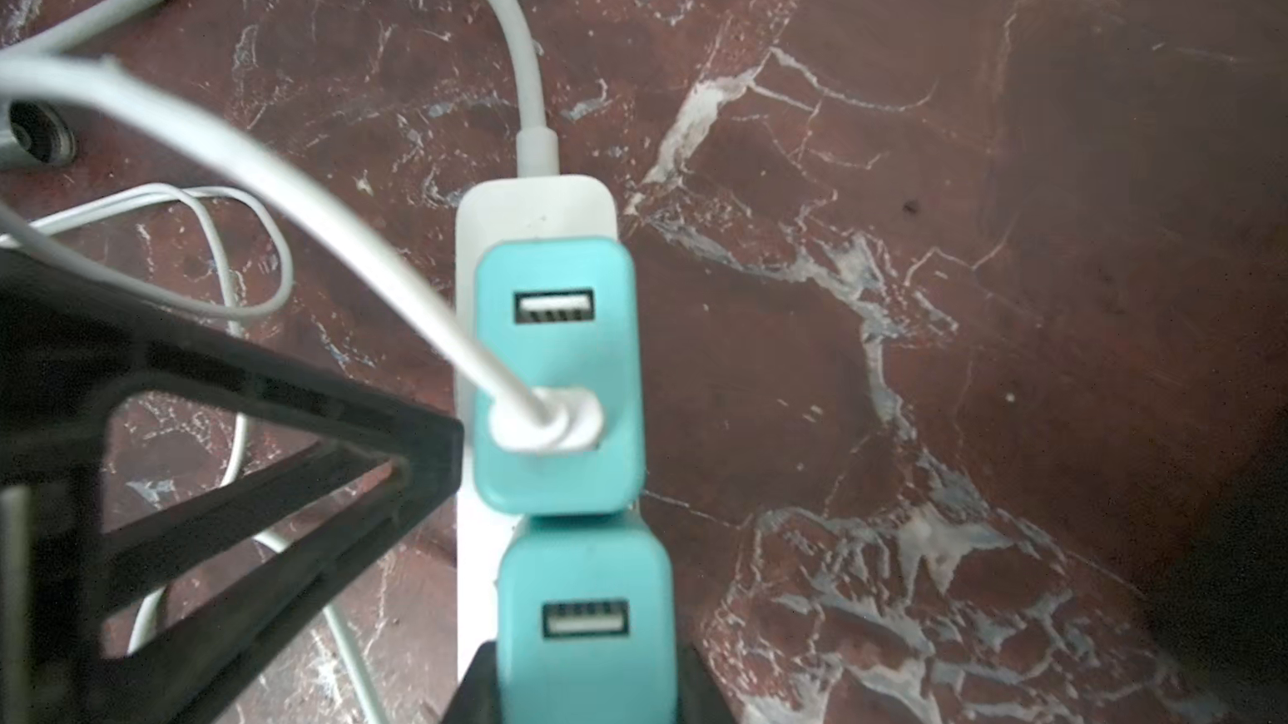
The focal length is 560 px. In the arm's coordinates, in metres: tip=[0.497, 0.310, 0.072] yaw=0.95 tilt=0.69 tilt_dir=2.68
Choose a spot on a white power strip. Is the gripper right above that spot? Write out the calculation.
White power strip: pixel (534, 205)
Spot straight below the gripper: (585, 670)
Offset right in the image ≈ -0.017 m
Offset up in the image ≈ 0.091 m
Image right, in the arm's axes = (cos(yaw), sin(yaw)) = (cos(0.95), sin(0.95)) = (0.582, 0.813)
Image up, in the arm's axes = (-sin(yaw), cos(yaw)) = (-0.813, 0.582)
Move = offset right * image right + offset up * image up = -0.017 * (0.582, 0.813) + 0.091 * (-0.813, 0.582) = (-0.084, 0.039) m
Target = tip + move = (0.497, 0.310) + (-0.084, 0.039) = (0.413, 0.349) m
Distance to move = sqrt((-0.084)^2 + 0.039^2) = 0.093 m
Lined up (within 0.02 m)? 0.093 >= 0.02, so no
